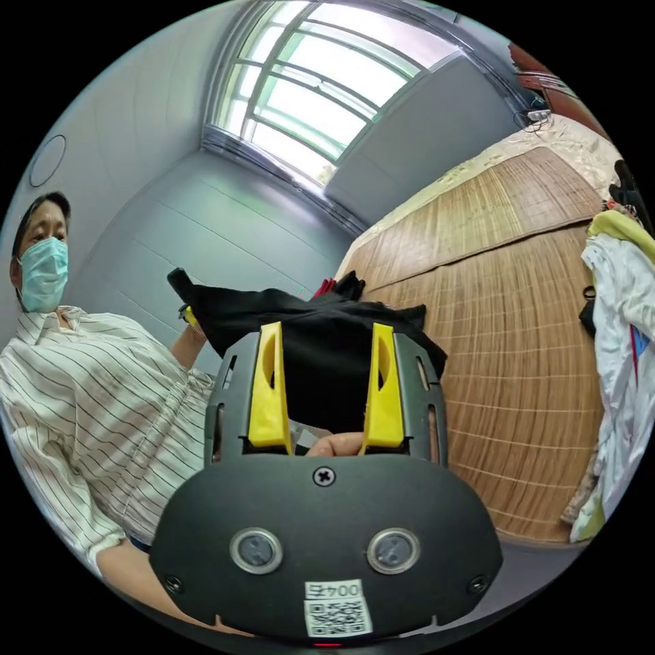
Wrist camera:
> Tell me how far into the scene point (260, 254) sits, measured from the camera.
204.2 centimeters from the camera.
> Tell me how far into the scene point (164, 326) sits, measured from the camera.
153.0 centimeters from the camera.
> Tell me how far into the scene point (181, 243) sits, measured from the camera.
161.9 centimeters from the camera.
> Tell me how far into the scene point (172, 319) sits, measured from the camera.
156.8 centimeters from the camera.
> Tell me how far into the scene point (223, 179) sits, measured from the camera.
179.9 centimeters from the camera.
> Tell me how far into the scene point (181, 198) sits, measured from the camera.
157.7 centimeters from the camera.
